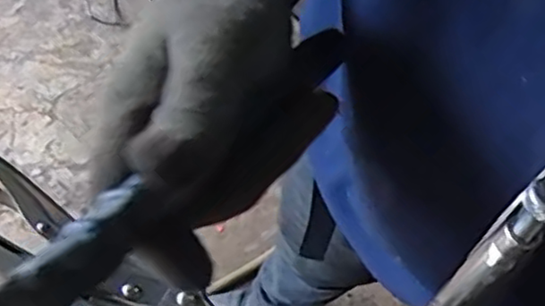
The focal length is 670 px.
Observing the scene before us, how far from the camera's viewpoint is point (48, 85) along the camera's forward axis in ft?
4.743

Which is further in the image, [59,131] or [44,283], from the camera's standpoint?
[59,131]

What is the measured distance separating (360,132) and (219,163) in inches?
3.53

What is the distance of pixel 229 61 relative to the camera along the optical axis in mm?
240

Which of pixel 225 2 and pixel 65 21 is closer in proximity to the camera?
pixel 225 2

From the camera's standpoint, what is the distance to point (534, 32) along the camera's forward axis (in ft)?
0.767

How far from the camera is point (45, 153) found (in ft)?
4.491

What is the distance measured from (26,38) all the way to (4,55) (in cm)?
6.4

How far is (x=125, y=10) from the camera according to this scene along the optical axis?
1595 mm

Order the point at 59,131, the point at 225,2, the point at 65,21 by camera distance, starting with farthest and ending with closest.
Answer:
the point at 65,21 → the point at 59,131 → the point at 225,2

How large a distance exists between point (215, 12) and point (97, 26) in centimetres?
133.6

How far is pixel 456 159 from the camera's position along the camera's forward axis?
0.278 metres

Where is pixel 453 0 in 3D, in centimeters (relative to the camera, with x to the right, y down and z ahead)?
(6.4, -5.5, 24.3)

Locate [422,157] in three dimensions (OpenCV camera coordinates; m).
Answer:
(0.064, 0.002, 0.289)

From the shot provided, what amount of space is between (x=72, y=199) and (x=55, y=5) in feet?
1.707

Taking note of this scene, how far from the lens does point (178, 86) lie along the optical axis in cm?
23.6

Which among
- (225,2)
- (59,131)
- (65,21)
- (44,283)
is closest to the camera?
(44,283)

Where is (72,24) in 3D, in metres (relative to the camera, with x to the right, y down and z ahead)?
(-0.471, -0.301, 1.544)

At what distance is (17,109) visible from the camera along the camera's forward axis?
1.413m

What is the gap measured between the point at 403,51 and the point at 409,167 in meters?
0.056

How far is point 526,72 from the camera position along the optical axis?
24.3 centimetres

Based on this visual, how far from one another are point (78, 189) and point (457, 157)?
1.155m
